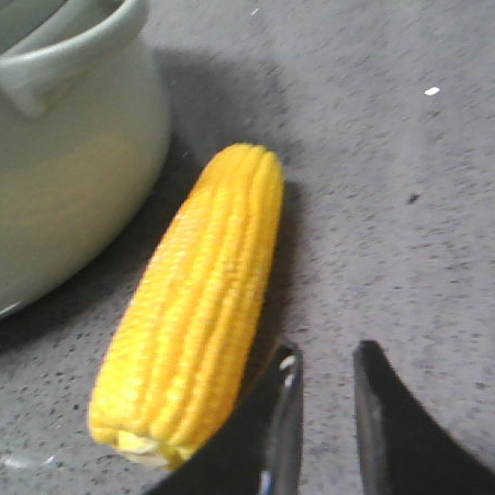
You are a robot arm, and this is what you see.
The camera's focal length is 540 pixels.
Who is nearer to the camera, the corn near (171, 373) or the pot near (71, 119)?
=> the corn
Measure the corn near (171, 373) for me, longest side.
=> 6.0 inches
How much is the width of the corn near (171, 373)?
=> 2.0 inches
